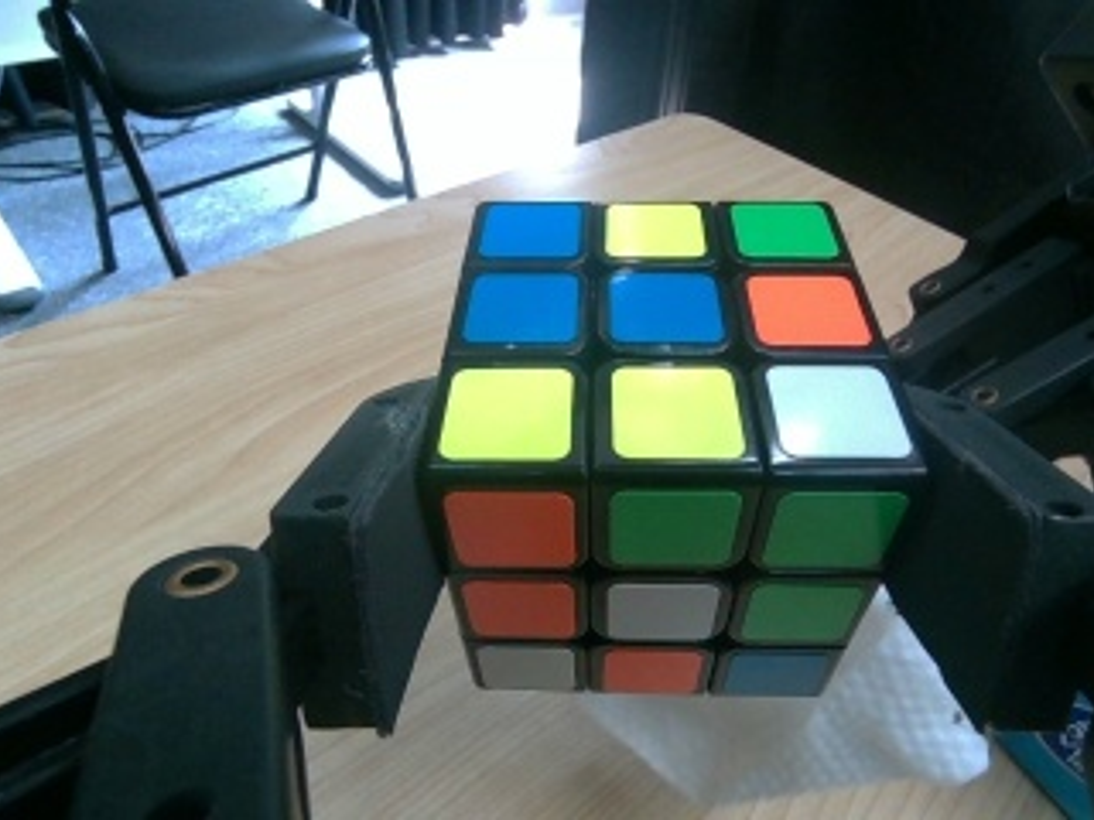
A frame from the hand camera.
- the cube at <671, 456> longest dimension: 3 in.
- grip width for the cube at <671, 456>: 2 in.
